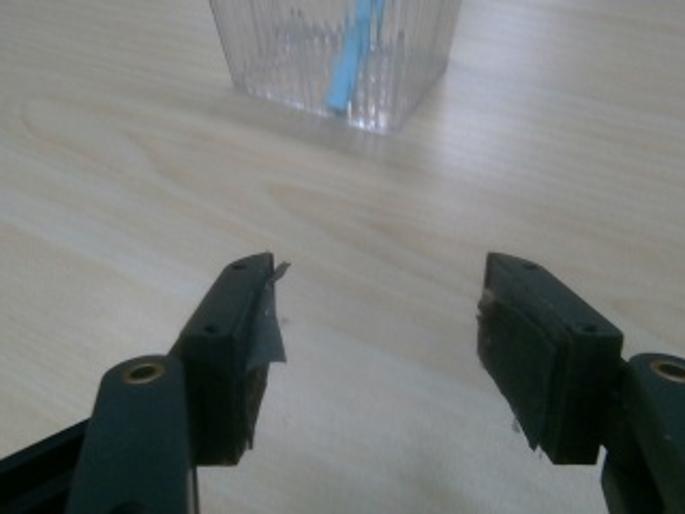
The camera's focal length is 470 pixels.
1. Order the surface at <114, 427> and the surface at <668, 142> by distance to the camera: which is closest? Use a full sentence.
Out of the surface at <114, 427> and the surface at <668, 142>, closest to the camera is the surface at <114, 427>.
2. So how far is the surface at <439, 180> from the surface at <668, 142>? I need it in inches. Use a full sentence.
distance from the surface at <439, 180> to the surface at <668, 142> is roughly 4.5 inches
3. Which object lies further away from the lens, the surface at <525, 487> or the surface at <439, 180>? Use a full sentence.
Of the surface at <525, 487> and the surface at <439, 180>, the one farther from the camera is the surface at <439, 180>.
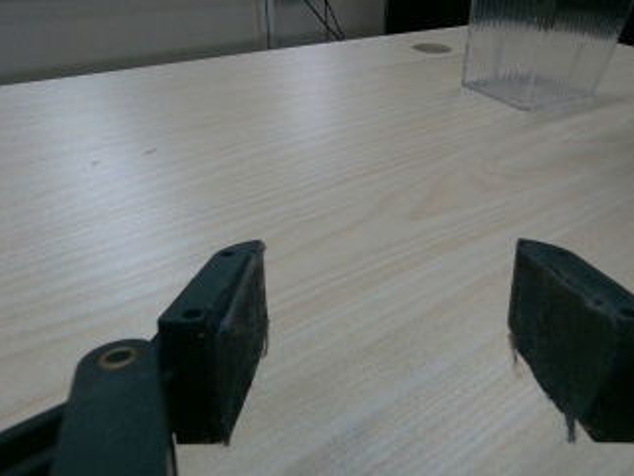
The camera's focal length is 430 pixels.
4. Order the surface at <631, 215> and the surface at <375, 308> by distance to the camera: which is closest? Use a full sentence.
Out of the surface at <631, 215> and the surface at <375, 308>, closest to the camera is the surface at <375, 308>.
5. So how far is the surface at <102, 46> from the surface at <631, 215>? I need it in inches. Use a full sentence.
distance from the surface at <102, 46> to the surface at <631, 215> is roughly 55.4 inches
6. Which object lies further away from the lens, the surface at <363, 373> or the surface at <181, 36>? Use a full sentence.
Of the surface at <363, 373> and the surface at <181, 36>, the one farther from the camera is the surface at <181, 36>.
